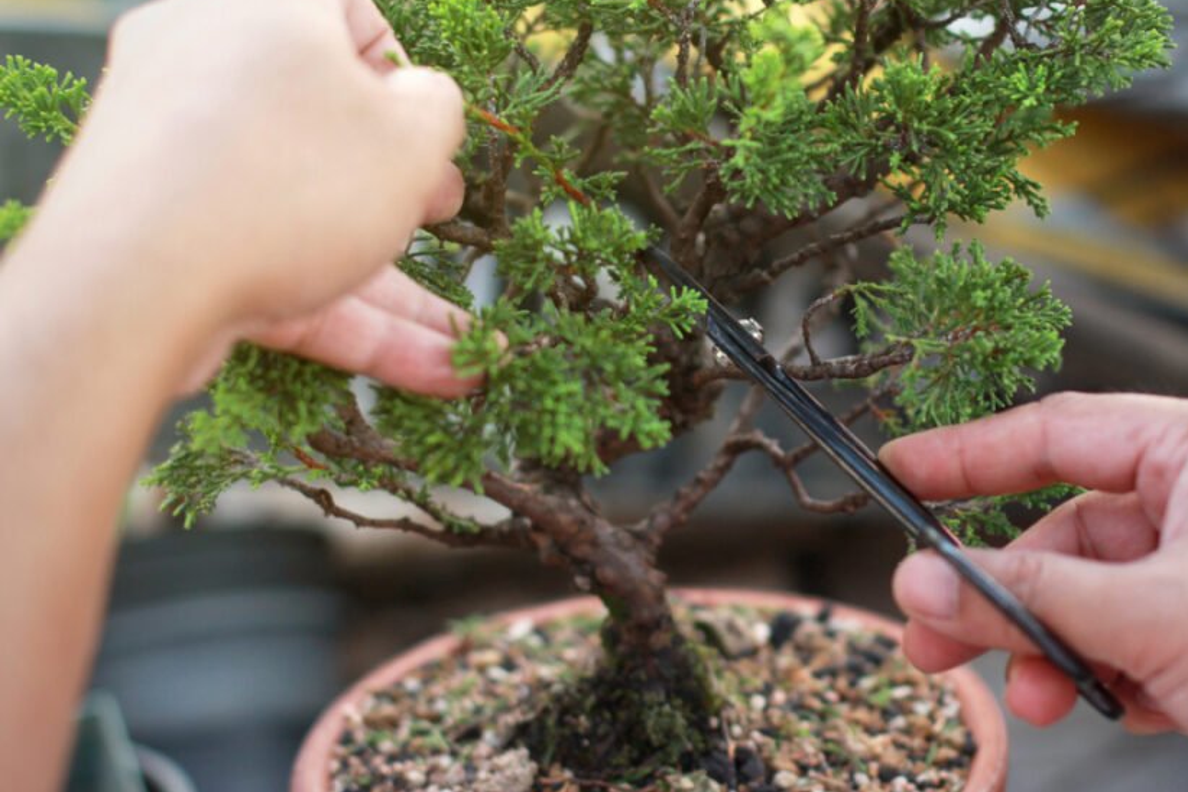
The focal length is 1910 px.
Input: Give me the range from the camera to the spot at (x=52, y=106). (Unit: centimeters)
Output: 46 cm
Input: I want the one farther from the camera, the spot at (x=88, y=486) or the pruning shears.
Output: The pruning shears
Input: If I'm looking through this camera, how far away is the spot at (x=1010, y=586) (centimeters)?
Output: 43 cm
Input: How far back from the lens is the spot at (x=25, y=652) (centimeters)?
Output: 35 cm
